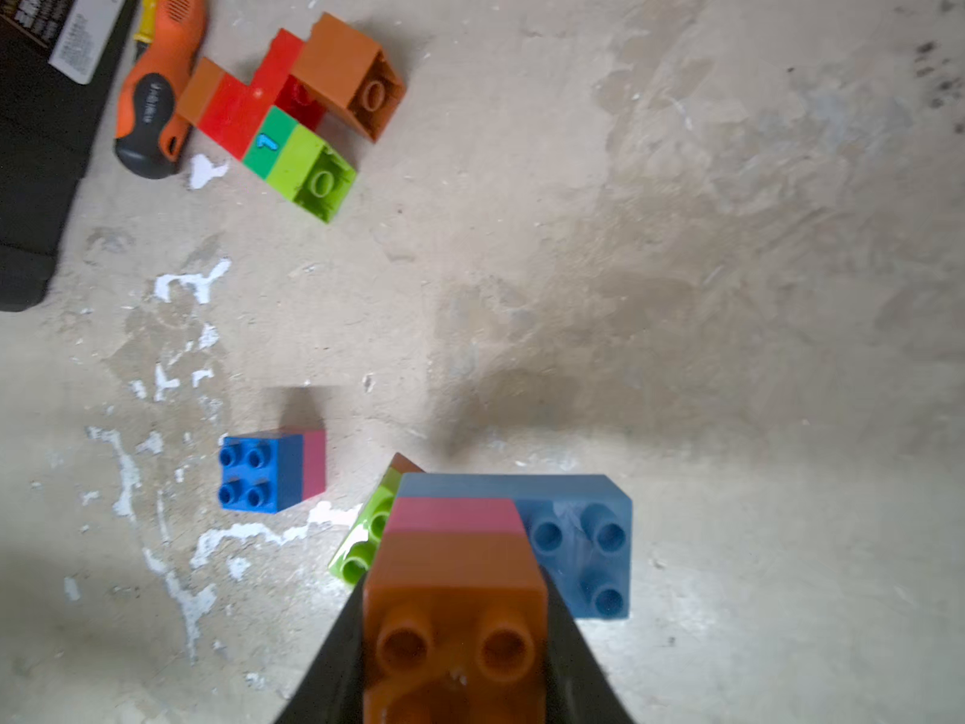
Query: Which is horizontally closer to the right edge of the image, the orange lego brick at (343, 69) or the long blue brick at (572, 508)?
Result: The long blue brick.
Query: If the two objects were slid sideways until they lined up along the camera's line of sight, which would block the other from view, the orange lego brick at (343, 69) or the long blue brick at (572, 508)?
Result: The long blue brick.
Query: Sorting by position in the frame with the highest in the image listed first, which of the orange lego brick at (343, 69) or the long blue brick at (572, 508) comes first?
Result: The orange lego brick.
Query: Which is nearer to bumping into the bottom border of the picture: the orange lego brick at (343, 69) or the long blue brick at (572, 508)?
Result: The long blue brick.
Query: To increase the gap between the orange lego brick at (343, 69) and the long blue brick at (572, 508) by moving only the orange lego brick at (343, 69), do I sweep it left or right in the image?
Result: Left.
